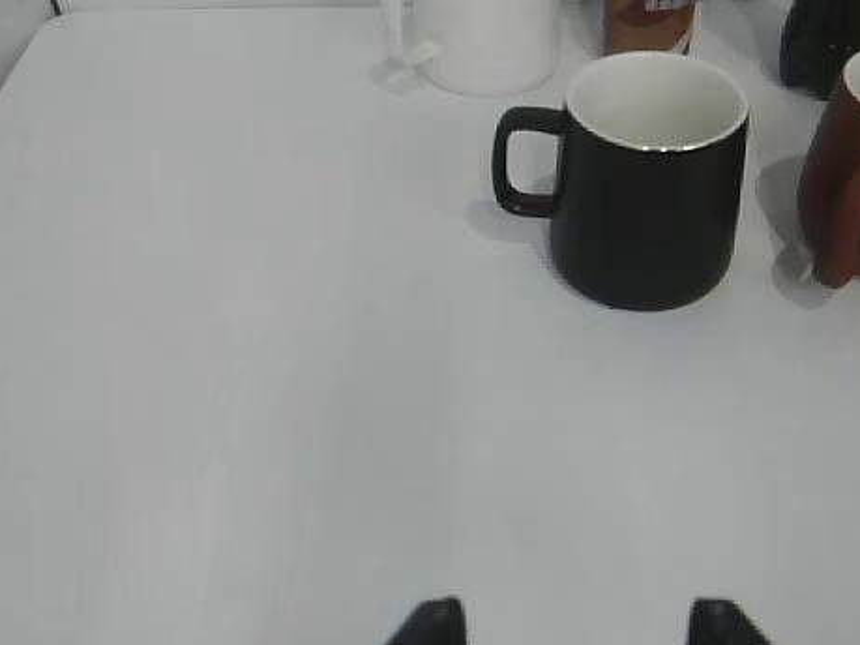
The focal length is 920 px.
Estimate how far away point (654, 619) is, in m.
0.319
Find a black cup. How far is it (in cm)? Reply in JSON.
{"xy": [637, 173], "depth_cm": 38.4}
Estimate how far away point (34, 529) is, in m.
0.338
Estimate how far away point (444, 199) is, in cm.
48.5
